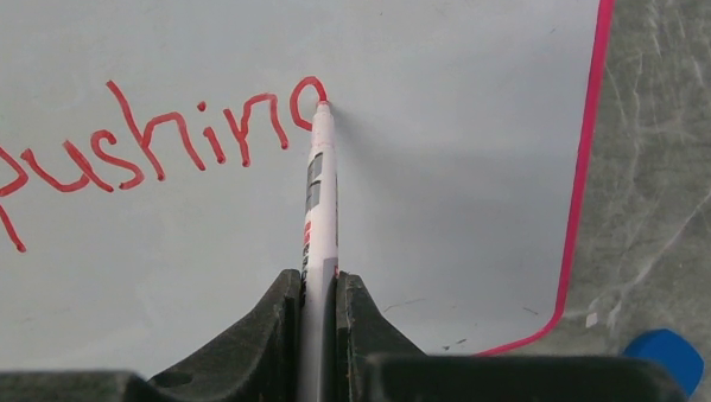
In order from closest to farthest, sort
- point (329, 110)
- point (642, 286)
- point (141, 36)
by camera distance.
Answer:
point (141, 36), point (329, 110), point (642, 286)

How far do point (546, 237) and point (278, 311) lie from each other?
206mm

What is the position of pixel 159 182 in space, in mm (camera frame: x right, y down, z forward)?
(-77, -7, 201)

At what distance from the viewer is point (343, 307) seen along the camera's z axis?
11.6 centimetres

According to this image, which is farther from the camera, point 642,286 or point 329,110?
point 642,286

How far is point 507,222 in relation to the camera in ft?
0.866

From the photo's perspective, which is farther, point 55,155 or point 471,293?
point 471,293

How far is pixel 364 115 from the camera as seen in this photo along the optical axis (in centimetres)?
20.5

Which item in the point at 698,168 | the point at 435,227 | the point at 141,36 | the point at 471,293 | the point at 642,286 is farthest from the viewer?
the point at 698,168

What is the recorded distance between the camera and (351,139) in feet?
0.691

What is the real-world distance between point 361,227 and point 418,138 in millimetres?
51

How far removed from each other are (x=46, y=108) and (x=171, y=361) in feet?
0.482

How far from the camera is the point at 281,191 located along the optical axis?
218 mm

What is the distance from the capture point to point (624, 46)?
42.5cm

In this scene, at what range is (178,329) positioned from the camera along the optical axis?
9.91 inches

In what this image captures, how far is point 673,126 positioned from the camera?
0.407 metres

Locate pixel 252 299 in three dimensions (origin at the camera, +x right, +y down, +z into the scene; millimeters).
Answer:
(-51, 49, 252)

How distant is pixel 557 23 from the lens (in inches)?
7.88

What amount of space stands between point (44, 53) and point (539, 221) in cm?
22.9

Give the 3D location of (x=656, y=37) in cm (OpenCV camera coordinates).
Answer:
(24.7, -13.4, 42.9)

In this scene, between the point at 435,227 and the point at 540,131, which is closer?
the point at 540,131

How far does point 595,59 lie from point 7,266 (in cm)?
25.6

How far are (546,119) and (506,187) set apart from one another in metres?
0.037
